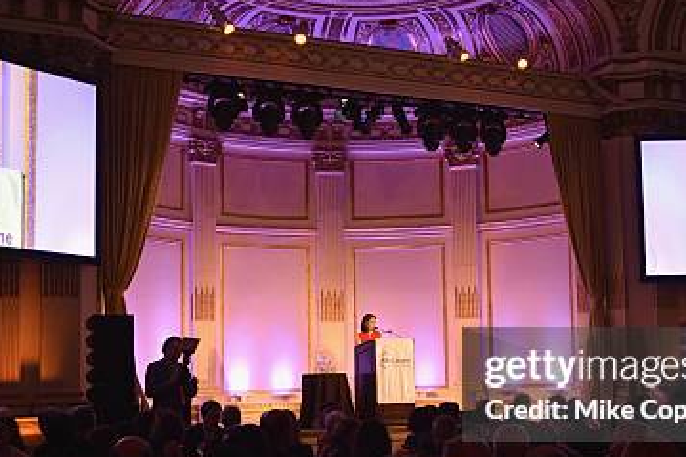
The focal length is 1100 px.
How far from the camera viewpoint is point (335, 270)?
16086 mm

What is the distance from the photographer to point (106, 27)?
10.4 metres

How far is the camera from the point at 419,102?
41.8 ft

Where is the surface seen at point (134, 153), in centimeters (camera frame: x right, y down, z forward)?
(-200, -71, 1061)

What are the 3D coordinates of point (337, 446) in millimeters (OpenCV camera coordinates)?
(-42, 1598, 8043)

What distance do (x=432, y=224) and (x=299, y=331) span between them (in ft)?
8.30

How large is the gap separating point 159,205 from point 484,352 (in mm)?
5009

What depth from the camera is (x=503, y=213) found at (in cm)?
1585

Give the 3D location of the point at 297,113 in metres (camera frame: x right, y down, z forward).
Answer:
(-0.52, -1.29, 12.47)

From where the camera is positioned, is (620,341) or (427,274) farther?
(427,274)

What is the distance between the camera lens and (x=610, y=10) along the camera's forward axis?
43.7ft

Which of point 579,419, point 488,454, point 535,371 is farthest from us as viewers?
point 535,371

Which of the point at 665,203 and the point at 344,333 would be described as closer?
the point at 665,203

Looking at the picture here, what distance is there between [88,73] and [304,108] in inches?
126

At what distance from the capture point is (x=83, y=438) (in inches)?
220

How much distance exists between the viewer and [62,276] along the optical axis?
31.6ft

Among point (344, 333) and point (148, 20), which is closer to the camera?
point (148, 20)

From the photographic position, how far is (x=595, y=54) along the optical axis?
1374 cm

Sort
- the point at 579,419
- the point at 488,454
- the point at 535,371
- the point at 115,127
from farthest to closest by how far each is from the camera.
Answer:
the point at 535,371
the point at 579,419
the point at 115,127
the point at 488,454

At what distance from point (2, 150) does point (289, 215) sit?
7444mm

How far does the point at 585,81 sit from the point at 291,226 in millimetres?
4840

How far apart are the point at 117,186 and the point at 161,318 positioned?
4.57 meters

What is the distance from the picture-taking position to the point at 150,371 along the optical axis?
10011 mm
